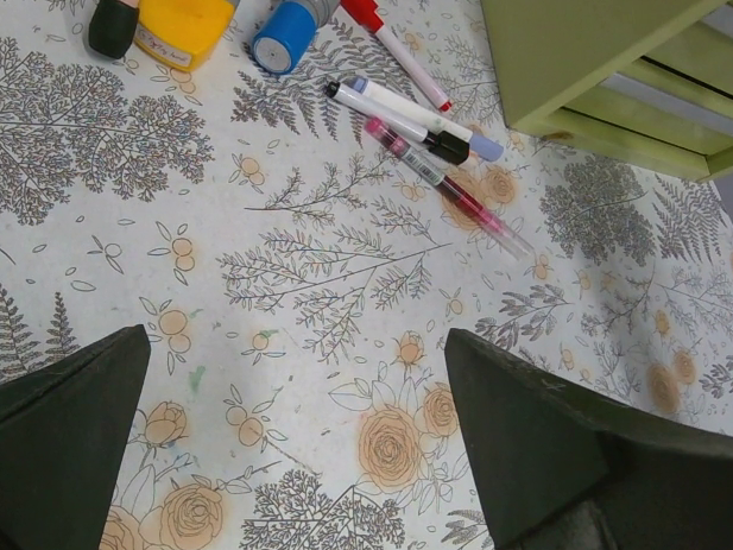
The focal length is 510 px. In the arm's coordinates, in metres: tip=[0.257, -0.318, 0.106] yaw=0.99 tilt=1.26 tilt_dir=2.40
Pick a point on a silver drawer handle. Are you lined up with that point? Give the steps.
Silver drawer handle: pixel (653, 98)
Going straight down, the gripper lands at: (197, 381)
Error right in the picture ~ 0.290 m
Error up in the picture ~ 0.209 m
Picture right, in the arm's axes = (cos(yaw), sin(yaw)) = (cos(0.99), sin(0.99)) = (0.549, 0.836)
Picture up, in the arm's axes = (-sin(yaw), cos(yaw)) = (-0.836, 0.549)
Move = error right * picture right + error up * picture up = 0.290 * (0.549, 0.836) + 0.209 * (-0.836, 0.549) = (-0.016, 0.357) m
Target = tip + move = (0.257, -0.318) + (-0.016, 0.357) = (0.241, 0.039) m
Length of the move = sqrt((-0.016)**2 + 0.357**2) = 0.357 m
Lined up (within 0.02 m)? 0.357 >= 0.02, so no
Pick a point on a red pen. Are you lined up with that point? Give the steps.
Red pen: pixel (465, 202)
Going straight down, the gripper lands at: (197, 381)
Error right in the picture ~ 0.165 m
Error up in the picture ~ 0.126 m
Picture right, in the arm's axes = (cos(yaw), sin(yaw)) = (cos(0.99), sin(0.99)) = (0.549, 0.836)
Picture up, in the arm's axes = (-sin(yaw), cos(yaw)) = (-0.836, 0.549)
Move = error right * picture right + error up * picture up = 0.165 * (0.549, 0.836) + 0.126 * (-0.836, 0.549) = (-0.015, 0.207) m
Target = tip + move = (0.257, -0.318) + (-0.015, 0.207) = (0.242, -0.111) m
Length of the move = sqrt((-0.015)**2 + 0.207**2) = 0.208 m
Lined up (within 0.02 m)? 0.208 >= 0.02, so no
